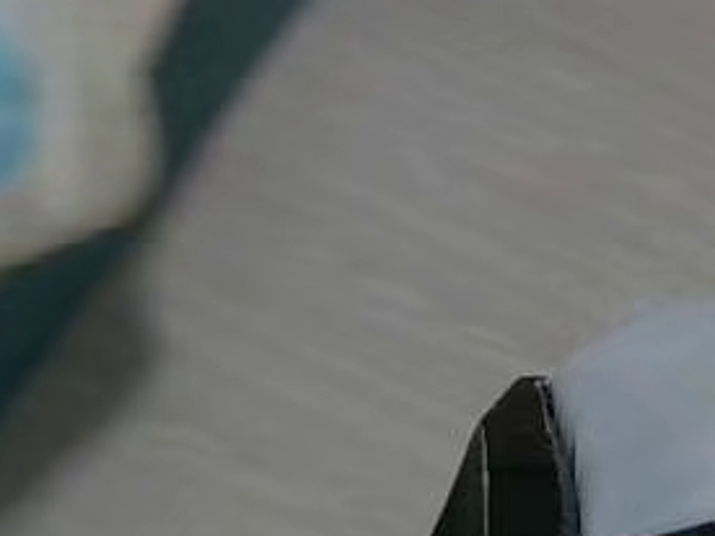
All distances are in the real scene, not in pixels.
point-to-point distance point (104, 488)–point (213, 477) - 8.7 cm
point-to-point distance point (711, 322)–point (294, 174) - 84.8 cm
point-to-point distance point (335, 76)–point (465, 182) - 16.6 cm
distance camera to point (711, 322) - 9.1 cm
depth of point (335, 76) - 98.9 cm
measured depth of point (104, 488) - 84.2 cm
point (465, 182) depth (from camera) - 93.1 cm
